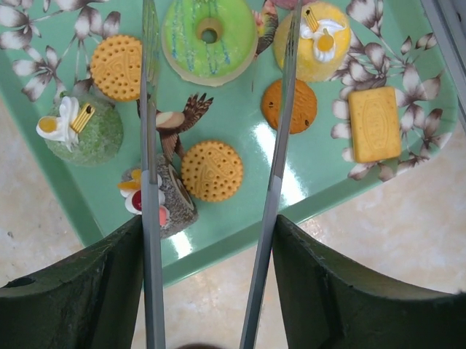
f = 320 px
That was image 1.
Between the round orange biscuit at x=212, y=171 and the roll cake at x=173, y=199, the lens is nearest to the roll cake.
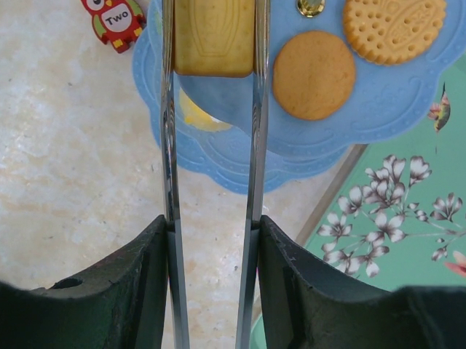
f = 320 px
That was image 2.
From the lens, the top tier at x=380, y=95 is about 16.2 cm away.
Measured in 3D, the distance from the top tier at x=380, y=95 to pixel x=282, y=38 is 5.8 cm.
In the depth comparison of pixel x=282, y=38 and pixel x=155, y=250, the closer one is pixel x=155, y=250.
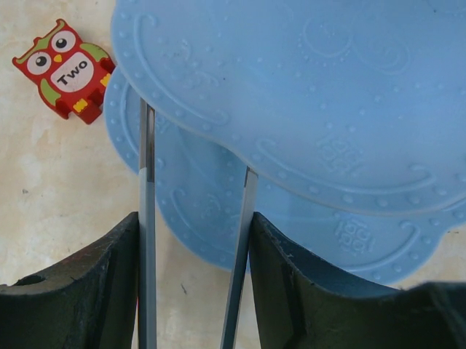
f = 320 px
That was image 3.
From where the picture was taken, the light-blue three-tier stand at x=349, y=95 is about 11.0 cm away.
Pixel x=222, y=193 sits 20.4 cm from the camera.
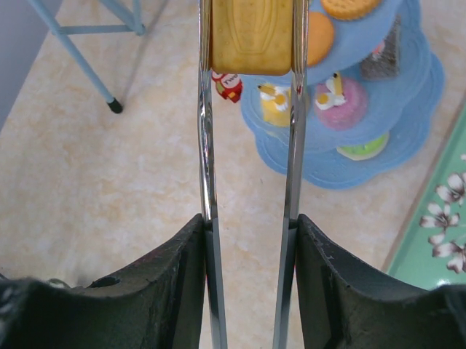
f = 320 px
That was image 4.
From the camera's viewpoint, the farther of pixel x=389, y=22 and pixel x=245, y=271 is pixel x=245, y=271.
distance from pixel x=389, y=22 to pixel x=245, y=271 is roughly 34.8 cm
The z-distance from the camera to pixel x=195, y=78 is 53.1 cm.
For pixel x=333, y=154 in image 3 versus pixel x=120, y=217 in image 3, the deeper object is pixel x=120, y=217 in image 3.
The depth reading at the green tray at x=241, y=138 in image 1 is 25.2 cm.
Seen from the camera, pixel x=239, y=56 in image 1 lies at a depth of 21.6 cm.
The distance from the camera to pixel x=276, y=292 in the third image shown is 10.2 cm.
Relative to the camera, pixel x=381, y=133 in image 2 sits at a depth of 16.0 cm.
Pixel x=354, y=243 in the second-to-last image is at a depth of 19.5 cm.
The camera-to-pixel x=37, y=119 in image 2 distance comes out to 34.1 cm.
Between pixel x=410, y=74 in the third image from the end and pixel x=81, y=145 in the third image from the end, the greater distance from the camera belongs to pixel x=81, y=145 in the third image from the end.
